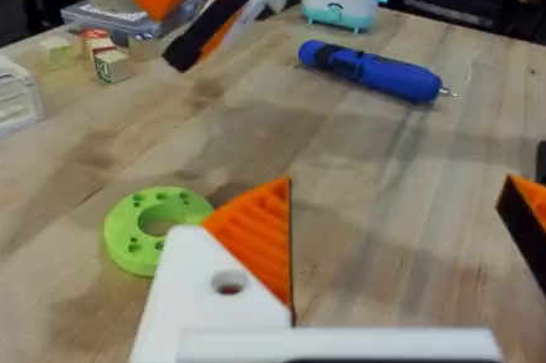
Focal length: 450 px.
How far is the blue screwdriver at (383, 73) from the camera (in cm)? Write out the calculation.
Physical size ~ 22.2 cm
Opposite edges: (301, 46), (449, 95)
Size in pixels = sqrt((449 - 301)**2 + (95 - 46)**2) = 156 px
Depth = focal length * physical size / size in pixels = 450 * 22.2 / 156 = 64.0 cm
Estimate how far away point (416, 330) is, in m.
0.108
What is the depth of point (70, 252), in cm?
35.5
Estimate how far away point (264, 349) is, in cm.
10.3
